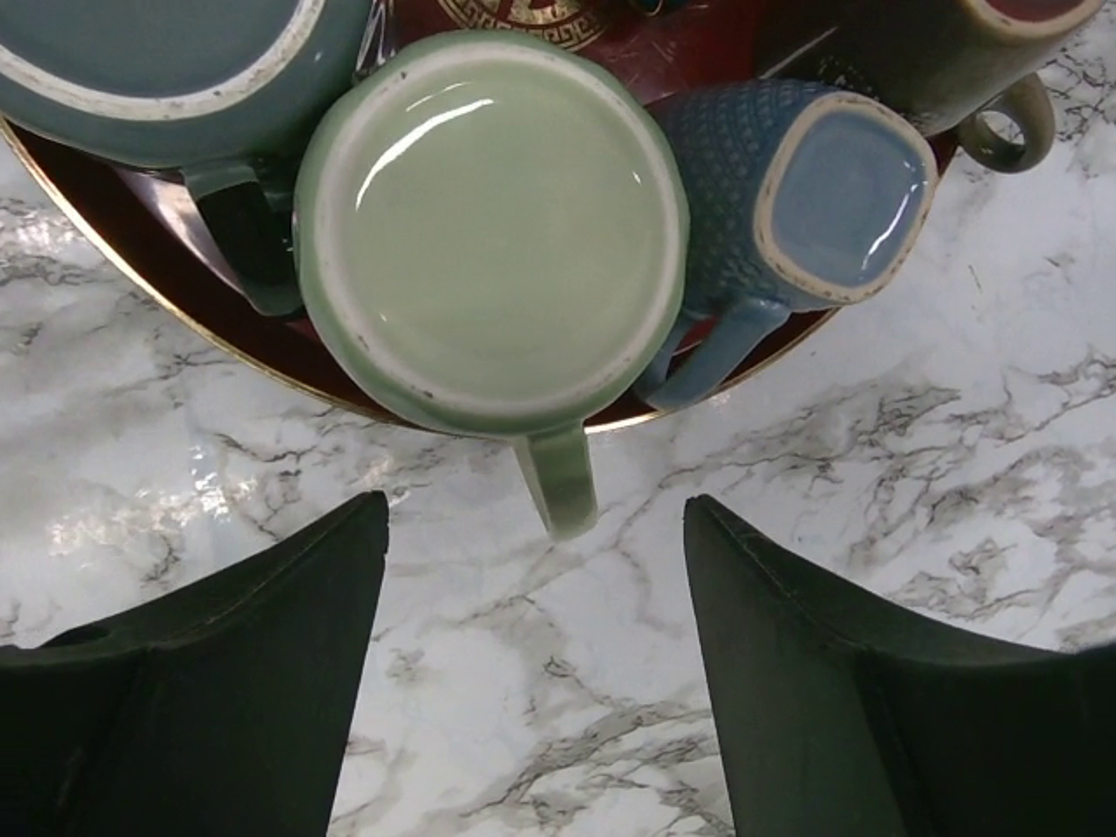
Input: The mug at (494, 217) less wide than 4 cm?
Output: no
